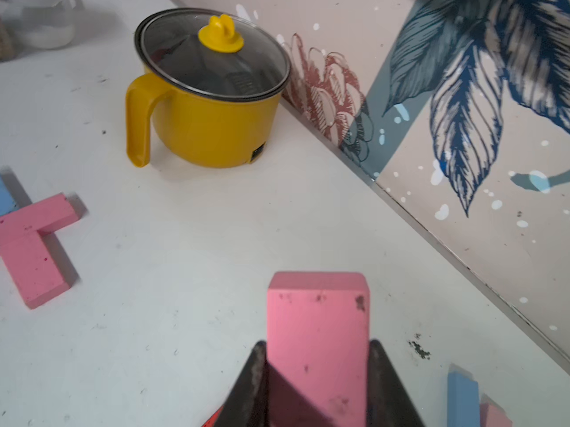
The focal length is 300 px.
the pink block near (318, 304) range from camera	0.08 meters.
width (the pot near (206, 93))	0.15 meters.
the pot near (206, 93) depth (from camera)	0.30 meters.
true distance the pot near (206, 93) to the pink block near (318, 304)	0.27 meters.
